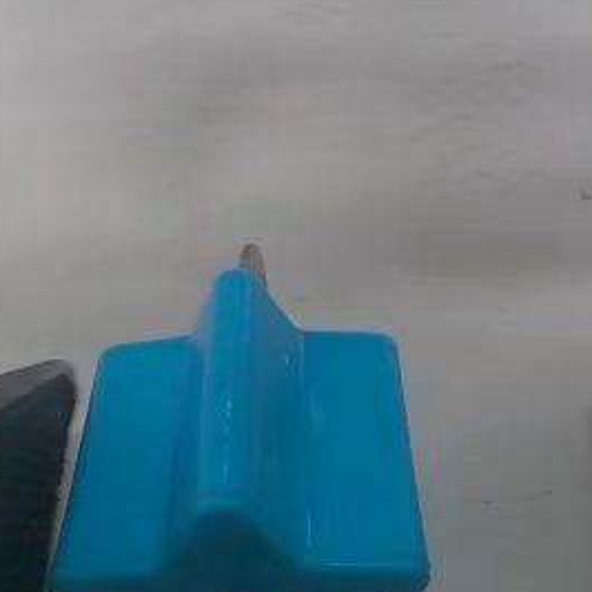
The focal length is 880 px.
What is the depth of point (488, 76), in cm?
16.9
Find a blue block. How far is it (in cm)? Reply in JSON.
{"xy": [247, 444], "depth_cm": 7.3}
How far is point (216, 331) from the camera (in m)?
0.085
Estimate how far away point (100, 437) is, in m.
0.086
